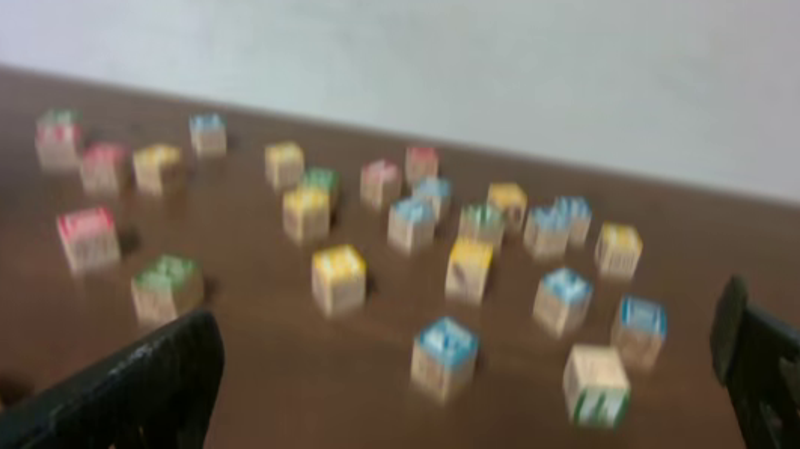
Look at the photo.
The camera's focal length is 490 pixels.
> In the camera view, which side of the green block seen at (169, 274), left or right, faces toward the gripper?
right
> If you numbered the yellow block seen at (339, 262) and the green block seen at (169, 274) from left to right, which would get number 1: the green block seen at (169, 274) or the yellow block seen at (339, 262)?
the green block
